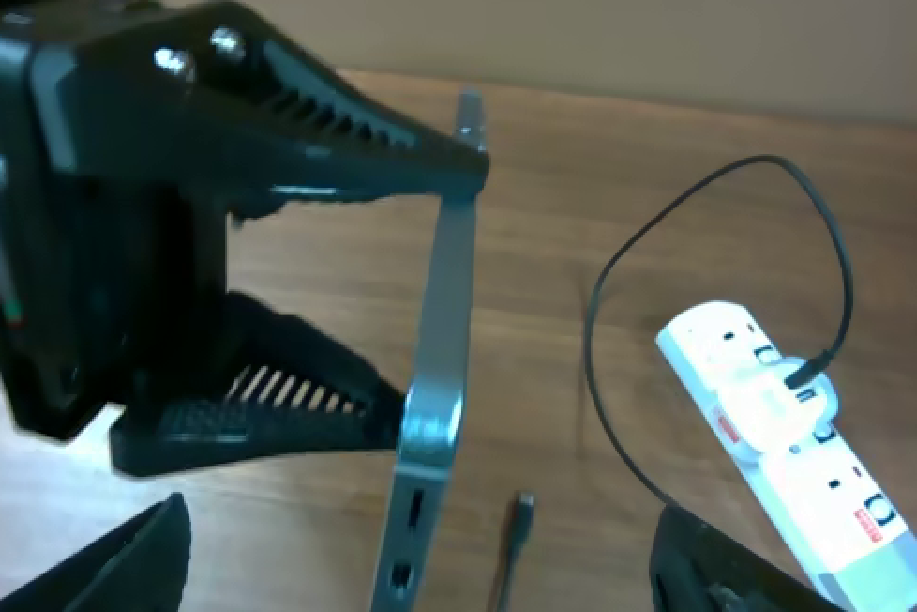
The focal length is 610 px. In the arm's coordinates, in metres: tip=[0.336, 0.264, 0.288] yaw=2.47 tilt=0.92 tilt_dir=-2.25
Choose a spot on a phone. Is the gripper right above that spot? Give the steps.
Phone: at (424, 466)
Spot straight below the gripper: (418, 533)
Gap right in the picture ≈ 0.001 m
Gap up in the picture ≈ 0.005 m
Picture right, in the arm's axes = (cos(yaw), sin(yaw)) = (cos(2.47), sin(2.47)) = (-0.783, 0.622)
Picture up, in the arm's axes = (-sin(yaw), cos(yaw)) = (-0.622, -0.783)
Move = gap right · picture right + gap up · picture up = 0.001 · (-0.783, 0.622) + 0.005 · (-0.622, -0.783) = (-0.004, -0.003) m
Target = tip + move = (0.336, 0.264) + (-0.004, -0.003) = (0.332, 0.261) m
Length of the move = √((-0.004)² + (-0.003)²) = 0.005 m
Lined up (within 0.02 m)? 0.005 < 0.02, so yes
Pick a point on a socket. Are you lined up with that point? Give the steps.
Socket: at (792, 451)
Spot straight below the gripper: (418, 533)
Gap right in the picture ≈ 0.234 m
Gap up in the picture ≈ 0.086 m
Picture right, in the arm's axes = (cos(yaw), sin(yaw)) = (cos(2.47), sin(2.47)) = (-0.783, 0.622)
Picture up, in the arm's axes = (-sin(yaw), cos(yaw)) = (-0.622, -0.783)
Move = gap right · picture right + gap up · picture up = 0.234 · (-0.783, 0.622) + 0.086 · (-0.622, -0.783) = (-0.237, 0.078) m
Target = tip + move = (0.336, 0.264) + (-0.237, 0.078) = (0.099, 0.342) m
Length of the move = √((-0.237)² + 0.078²) = 0.250 m
Lined up (within 0.02 m)? 0.250 ≥ 0.02, so no
